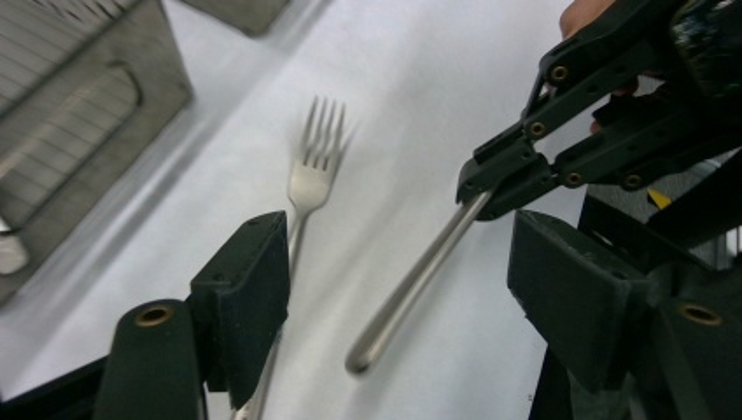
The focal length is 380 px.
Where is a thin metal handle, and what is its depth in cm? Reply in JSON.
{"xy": [469, 209], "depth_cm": 17.5}
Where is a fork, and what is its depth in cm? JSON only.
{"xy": [317, 153], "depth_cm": 22.8}
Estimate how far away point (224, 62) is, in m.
0.240
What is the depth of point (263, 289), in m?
0.080
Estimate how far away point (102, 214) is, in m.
0.193
